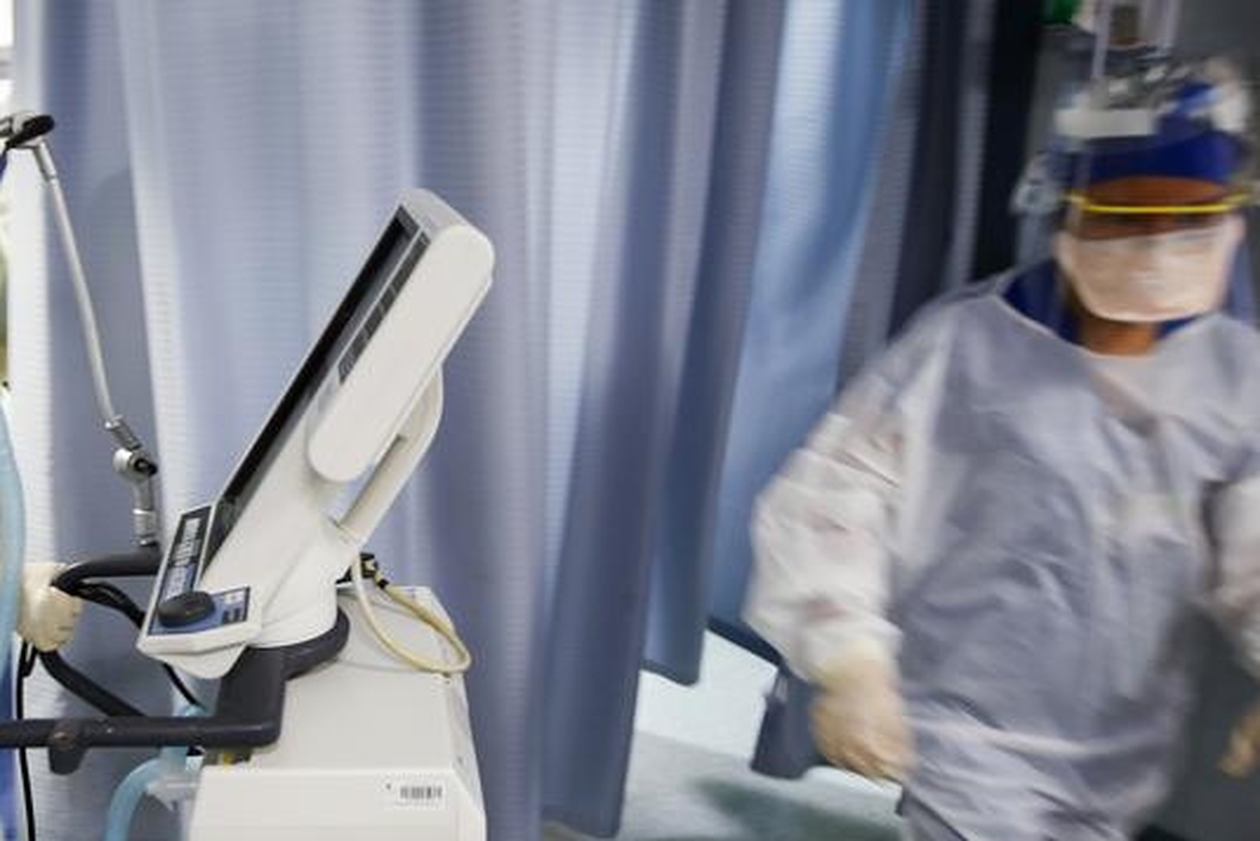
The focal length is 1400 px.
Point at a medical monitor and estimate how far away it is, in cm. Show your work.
Position in the image: (323, 451)
Opposite edges: (191, 672), (465, 224)
Apparent size = √((465 − 191)² + (672 − 224)²) = 525 px
Real size ≈ 40.6 cm
Depth = focal length × real size ÷ apparent size = 1400 × 40.6 ÷ 525 = 108.3 cm
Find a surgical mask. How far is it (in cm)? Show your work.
Position in the image: (1152, 272)
Opposite edges: (1070, 276), (1230, 265)
Apparent size = √((1230 − 1070)² + (276 − 265)²) = 160 px
Real size ≈ 15.2 cm
Depth = focal length × real size ÷ apparent size = 1400 × 15.2 ÷ 160 = 133.0 cm
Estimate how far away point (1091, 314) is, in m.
1.366
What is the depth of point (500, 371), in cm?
148.3
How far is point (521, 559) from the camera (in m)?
1.521
